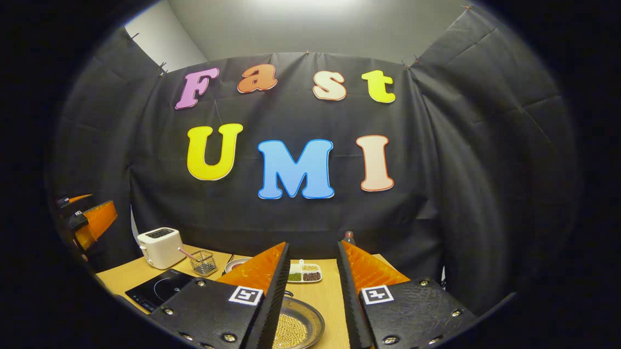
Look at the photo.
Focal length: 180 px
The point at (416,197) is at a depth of 79.7 centimeters.
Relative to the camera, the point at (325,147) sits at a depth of 84.5 centimeters.
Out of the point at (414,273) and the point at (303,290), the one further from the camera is the point at (414,273).
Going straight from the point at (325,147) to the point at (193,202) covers 76.8 centimeters.
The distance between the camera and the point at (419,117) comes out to 82.4 centimeters.
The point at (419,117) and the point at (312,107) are 61.8 centimeters apart.
